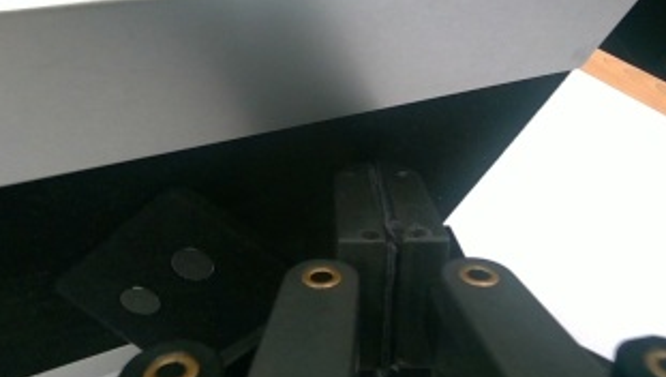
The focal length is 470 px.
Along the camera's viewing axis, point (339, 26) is 8.2 centimeters out.
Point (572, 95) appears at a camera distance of 32.7 centimeters.
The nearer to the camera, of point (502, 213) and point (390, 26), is point (390, 26).
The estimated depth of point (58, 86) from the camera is 7.1 centimeters.
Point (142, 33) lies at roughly 6.8 centimeters from the camera.
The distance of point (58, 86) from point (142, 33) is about 1.6 centimeters.
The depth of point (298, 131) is 8.5 centimeters.
